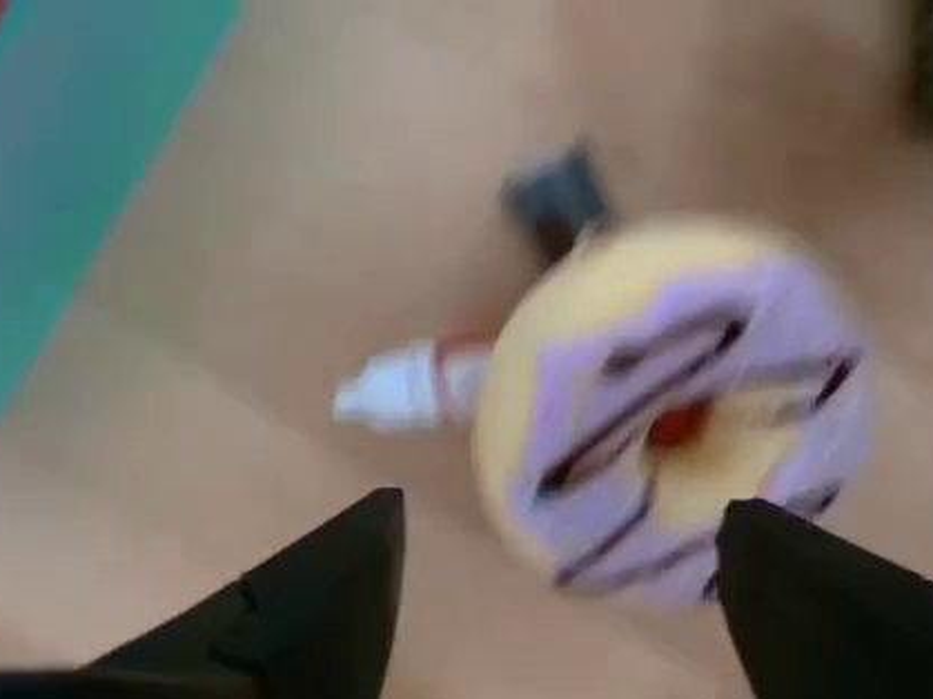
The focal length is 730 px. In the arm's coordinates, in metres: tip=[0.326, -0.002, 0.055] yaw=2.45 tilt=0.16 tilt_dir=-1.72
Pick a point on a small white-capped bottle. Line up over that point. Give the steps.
Small white-capped bottle: at (419, 384)
Going straight down, the gripper lands at: (565, 470)
Offset right in the picture: about -0.033 m
Offset up in the picture: about 0.008 m
Picture right, in the arm's axes = (cos(yaw), sin(yaw)) = (cos(2.45), sin(2.45)) = (-0.770, 0.638)
Picture up, in the arm's axes = (-sin(yaw), cos(yaw)) = (-0.638, -0.770)
Move = offset right * picture right + offset up * picture up = -0.033 * (-0.770, 0.638) + 0.008 * (-0.638, -0.770) = (0.020, -0.027) m
New position = tip + move = (0.326, -0.002) + (0.020, -0.027) = (0.346, -0.029) m
Length of the move = sqrt(0.020^2 + (-0.027)^2) = 0.034 m
Already lined up (within 0.02 m)? 0.034 >= 0.02, so no
